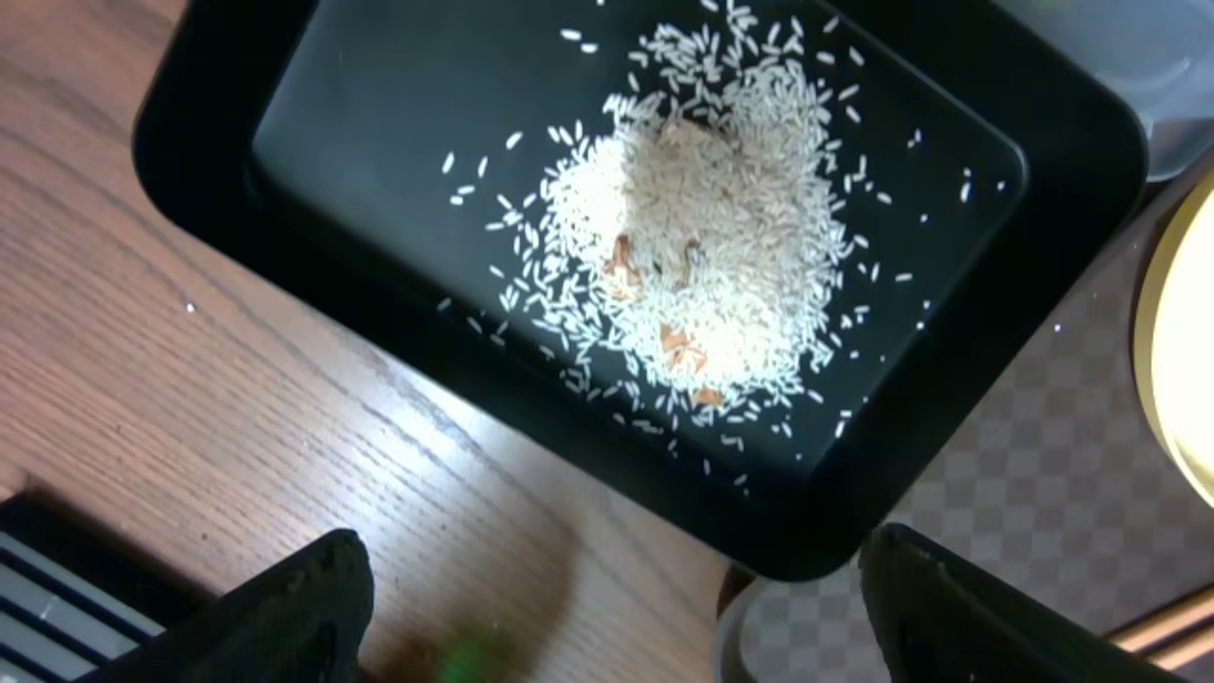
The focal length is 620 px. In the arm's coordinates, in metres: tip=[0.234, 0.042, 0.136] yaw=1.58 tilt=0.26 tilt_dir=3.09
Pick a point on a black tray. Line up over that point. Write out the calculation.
Black tray: pixel (296, 179)
Spot straight below the gripper: (603, 355)
Gap right in the picture ≈ -0.113 m
Gap up in the picture ≈ 0.065 m
Picture right, in the arm's axes = (cos(yaw), sin(yaw)) = (cos(1.58), sin(1.58)) = (-0.009, 1.000)
Picture up, in the arm's axes = (-sin(yaw), cos(yaw)) = (-1.000, -0.009)
Move = gap right × picture right + gap up × picture up = -0.113 × (-0.009, 1.000) + 0.065 × (-1.000, -0.009) = (-0.064, -0.114) m
New position = tip + move = (0.234, 0.042) + (-0.064, -0.114) = (0.170, -0.072) m
Distance to move = √((-0.064)² + (-0.114)²) = 0.131 m
Already lined up (within 0.02 m)? 0.131 ≥ 0.02, so no
